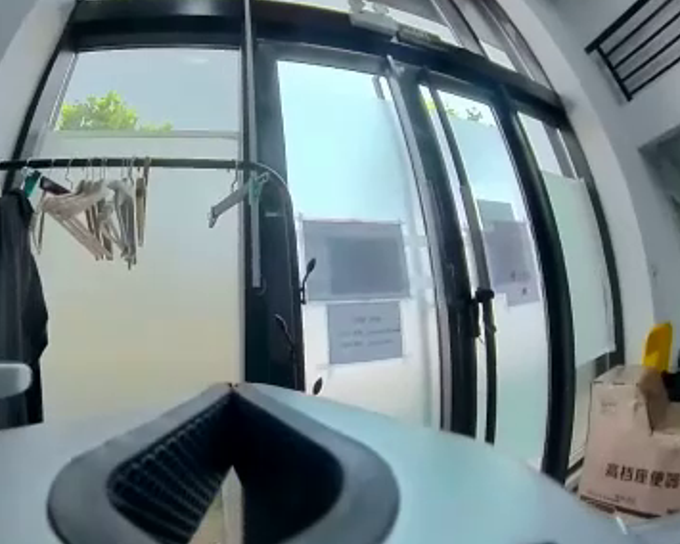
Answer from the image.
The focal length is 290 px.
viewer distance to the spot at pixel (292, 85) - 45.1 inches
the spot at pixel (407, 37) depth (from camera) - 55.2 inches
closer to camera (the spot at pixel (217, 113) vs the spot at pixel (477, 41)) - the spot at pixel (217, 113)
